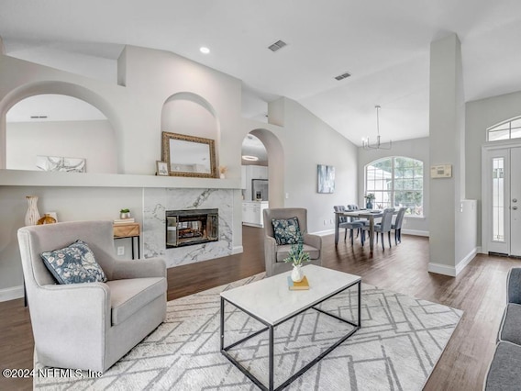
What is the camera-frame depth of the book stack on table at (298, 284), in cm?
210.9
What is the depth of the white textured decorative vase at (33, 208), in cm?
301.0
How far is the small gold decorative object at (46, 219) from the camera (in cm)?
305.7
